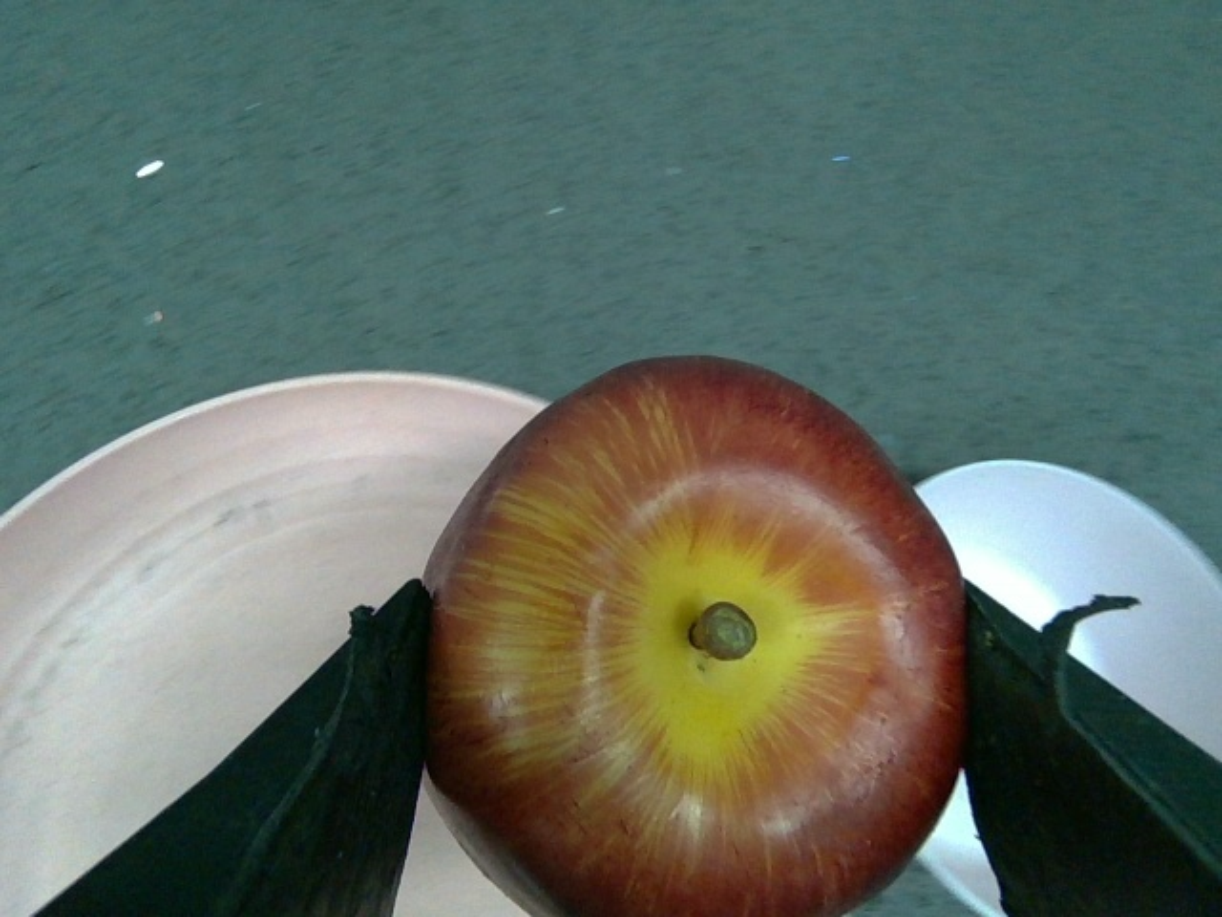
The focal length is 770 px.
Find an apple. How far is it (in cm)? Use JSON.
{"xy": [697, 698], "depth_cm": 8.5}
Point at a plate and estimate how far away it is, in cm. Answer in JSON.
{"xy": [184, 574], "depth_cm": 19.7}
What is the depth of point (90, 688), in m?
0.19
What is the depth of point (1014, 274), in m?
0.30
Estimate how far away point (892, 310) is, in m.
0.29
